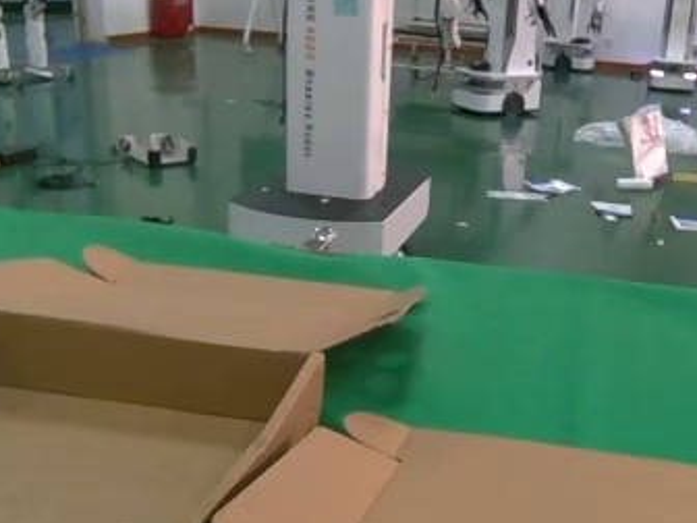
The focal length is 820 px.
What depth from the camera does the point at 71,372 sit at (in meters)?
0.551

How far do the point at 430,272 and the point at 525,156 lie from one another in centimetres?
388.2

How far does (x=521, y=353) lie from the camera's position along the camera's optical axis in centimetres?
61.1

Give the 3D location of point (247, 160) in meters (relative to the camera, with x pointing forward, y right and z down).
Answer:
(4.232, -0.497, -0.511)

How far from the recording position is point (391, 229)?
2593 mm

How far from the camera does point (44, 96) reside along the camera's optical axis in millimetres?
5505

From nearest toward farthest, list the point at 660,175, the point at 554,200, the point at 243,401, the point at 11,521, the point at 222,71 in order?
the point at 11,521 < the point at 243,401 < the point at 554,200 < the point at 660,175 < the point at 222,71

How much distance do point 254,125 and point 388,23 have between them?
2.418m

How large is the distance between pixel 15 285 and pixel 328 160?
6.879 ft

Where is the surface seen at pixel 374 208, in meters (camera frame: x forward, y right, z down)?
(2.621, 0.088, -0.170)

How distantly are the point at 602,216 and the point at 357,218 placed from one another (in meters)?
1.489

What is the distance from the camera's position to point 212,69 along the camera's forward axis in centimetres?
647.6

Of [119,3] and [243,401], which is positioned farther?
[119,3]

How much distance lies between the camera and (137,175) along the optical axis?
3961 millimetres

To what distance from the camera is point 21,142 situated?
14.646 ft

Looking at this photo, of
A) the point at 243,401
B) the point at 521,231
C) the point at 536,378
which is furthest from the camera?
the point at 521,231

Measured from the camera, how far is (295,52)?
258.8 centimetres

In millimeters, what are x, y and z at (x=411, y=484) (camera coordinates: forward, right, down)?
(434, 34, 119)

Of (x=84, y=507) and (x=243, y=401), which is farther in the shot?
(x=243, y=401)

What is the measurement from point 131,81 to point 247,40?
4.847 ft

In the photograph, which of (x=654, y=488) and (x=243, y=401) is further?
(x=243, y=401)

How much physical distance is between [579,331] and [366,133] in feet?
6.652

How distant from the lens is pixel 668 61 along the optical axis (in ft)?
21.256
